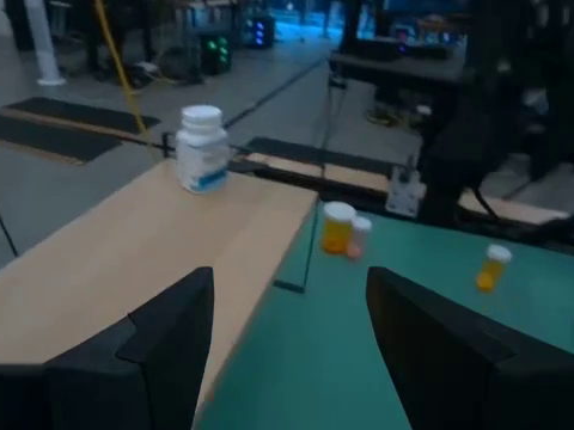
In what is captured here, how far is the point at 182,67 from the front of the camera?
421.9 cm

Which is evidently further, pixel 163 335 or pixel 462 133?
pixel 462 133

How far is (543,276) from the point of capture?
22.87 inches

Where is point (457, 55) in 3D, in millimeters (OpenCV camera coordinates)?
(520, -491, 1234)

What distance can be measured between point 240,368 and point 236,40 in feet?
16.783

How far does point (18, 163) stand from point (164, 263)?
2709mm

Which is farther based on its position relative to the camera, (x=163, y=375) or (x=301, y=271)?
(x=301, y=271)

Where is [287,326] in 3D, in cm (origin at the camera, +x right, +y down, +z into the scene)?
(-0.1, 13.3, 45.9)

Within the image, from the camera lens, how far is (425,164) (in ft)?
2.074

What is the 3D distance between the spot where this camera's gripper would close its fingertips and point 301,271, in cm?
43.7

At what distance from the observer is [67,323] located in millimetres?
247

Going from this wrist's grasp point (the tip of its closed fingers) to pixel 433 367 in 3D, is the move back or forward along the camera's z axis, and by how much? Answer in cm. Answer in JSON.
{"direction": "back", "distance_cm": 3.4}

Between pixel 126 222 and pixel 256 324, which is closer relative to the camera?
pixel 126 222

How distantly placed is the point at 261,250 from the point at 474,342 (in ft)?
0.914

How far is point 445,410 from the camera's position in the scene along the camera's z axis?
0.238 feet

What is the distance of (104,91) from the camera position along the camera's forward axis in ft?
12.395

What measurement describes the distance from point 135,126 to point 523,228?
118.64 inches

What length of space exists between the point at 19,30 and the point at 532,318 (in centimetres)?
577.4

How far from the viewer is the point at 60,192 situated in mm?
2144

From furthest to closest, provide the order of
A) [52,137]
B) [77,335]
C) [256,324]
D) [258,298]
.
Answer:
1. [52,137]
2. [256,324]
3. [258,298]
4. [77,335]

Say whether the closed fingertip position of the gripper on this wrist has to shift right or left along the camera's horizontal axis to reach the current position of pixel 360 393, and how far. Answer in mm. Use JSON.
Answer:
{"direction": "right", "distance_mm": 72}

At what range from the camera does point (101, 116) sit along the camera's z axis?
10.468ft

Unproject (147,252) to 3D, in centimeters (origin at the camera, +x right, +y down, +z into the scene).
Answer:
(-11.8, 3.2, 31.9)

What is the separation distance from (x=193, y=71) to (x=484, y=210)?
4.083 metres

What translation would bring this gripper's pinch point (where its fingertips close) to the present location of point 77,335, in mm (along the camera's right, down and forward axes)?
(-138, 58, 130)

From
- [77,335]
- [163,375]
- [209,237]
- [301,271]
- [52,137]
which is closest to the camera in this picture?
[163,375]

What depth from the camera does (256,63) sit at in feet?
16.639
